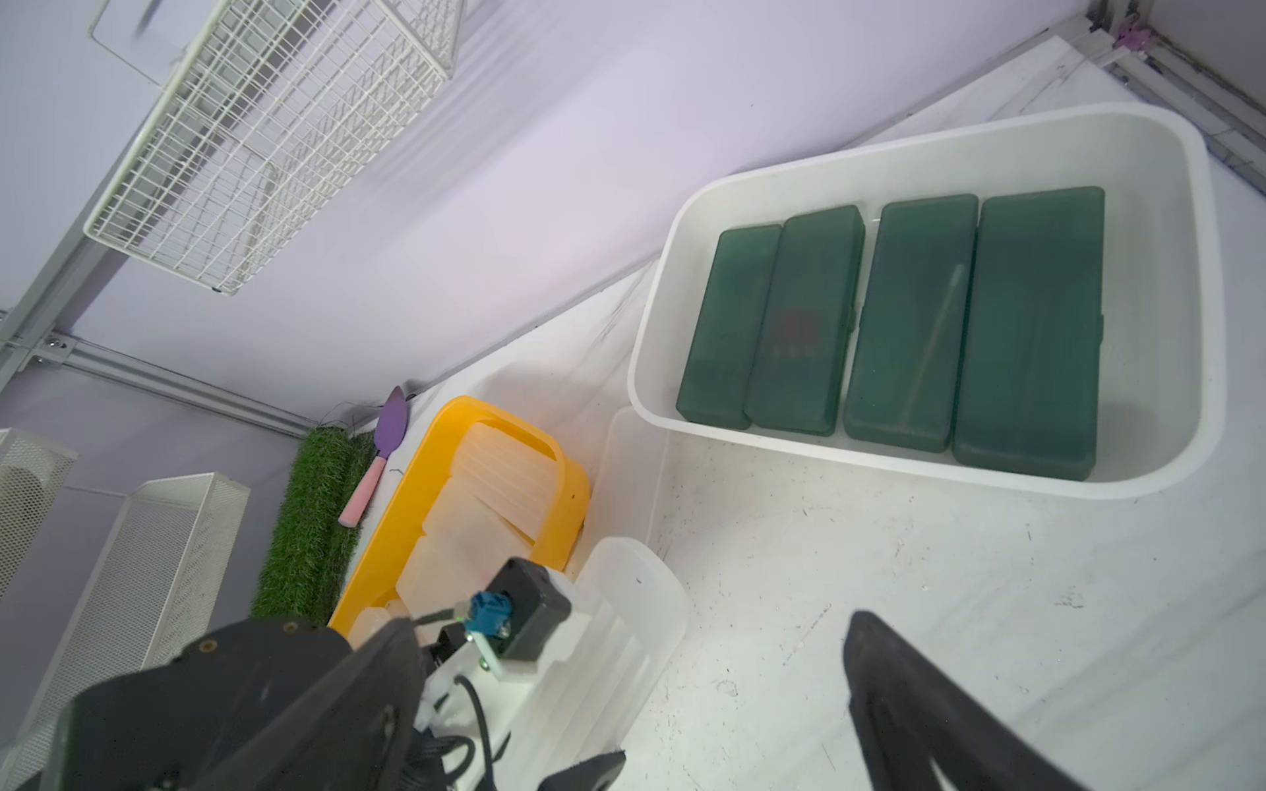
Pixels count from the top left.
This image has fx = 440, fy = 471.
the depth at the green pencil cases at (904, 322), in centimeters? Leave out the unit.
34.2

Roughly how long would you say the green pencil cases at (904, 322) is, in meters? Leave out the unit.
0.196

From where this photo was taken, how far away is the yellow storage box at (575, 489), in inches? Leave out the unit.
17.3

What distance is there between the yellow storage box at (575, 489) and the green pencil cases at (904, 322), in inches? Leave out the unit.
12.4

